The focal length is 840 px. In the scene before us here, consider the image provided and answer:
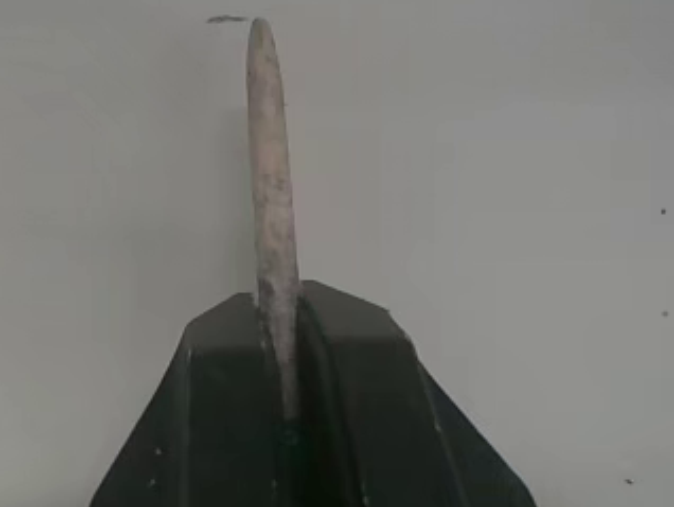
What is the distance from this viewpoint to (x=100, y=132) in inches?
4.78

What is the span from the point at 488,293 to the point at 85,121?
0.063 m

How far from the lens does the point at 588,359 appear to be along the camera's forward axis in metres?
0.114

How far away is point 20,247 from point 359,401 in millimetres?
62

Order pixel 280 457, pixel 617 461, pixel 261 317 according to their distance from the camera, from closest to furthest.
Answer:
pixel 280 457, pixel 261 317, pixel 617 461

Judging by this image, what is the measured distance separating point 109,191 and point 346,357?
56mm

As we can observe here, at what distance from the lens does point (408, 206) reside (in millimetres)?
120

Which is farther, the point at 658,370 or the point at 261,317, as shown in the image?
the point at 658,370

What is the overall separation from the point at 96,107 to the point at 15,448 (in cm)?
5.3

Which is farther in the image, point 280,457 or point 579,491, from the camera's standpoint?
point 579,491

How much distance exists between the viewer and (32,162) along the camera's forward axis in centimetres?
11.8

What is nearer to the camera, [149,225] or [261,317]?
[261,317]

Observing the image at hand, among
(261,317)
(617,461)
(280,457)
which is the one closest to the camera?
(280,457)

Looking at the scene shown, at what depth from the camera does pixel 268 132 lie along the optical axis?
0.111 m

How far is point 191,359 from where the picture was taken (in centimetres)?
7.5

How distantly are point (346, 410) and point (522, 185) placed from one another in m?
0.063

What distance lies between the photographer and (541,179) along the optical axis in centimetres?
12.5

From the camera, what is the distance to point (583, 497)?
0.106 m

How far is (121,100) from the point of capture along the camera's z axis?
0.408ft

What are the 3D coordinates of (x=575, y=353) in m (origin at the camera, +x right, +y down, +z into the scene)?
(0.030, 0.013, 0.114)

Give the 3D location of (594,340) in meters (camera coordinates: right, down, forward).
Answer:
(0.033, 0.011, 0.115)

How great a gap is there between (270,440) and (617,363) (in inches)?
2.44

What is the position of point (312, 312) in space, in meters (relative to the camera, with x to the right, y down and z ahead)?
(-0.003, 0.006, 0.085)
